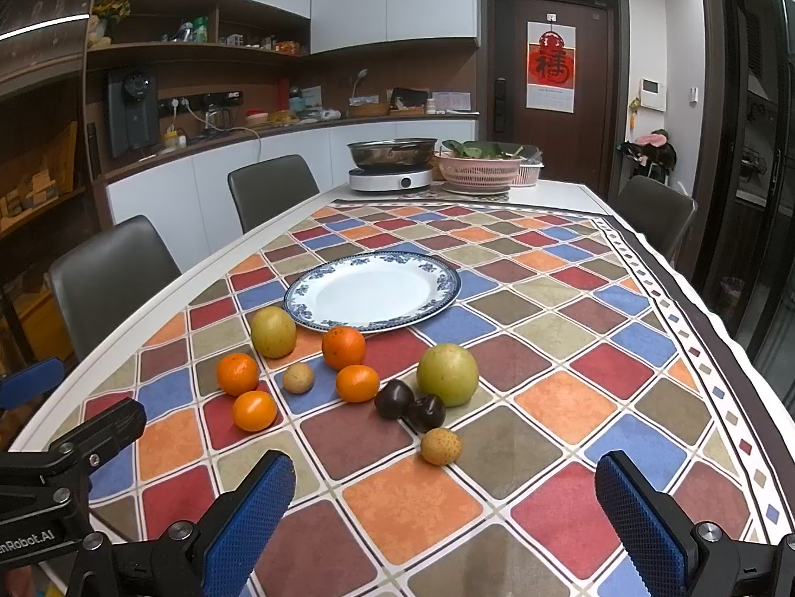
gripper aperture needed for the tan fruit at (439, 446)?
3cm
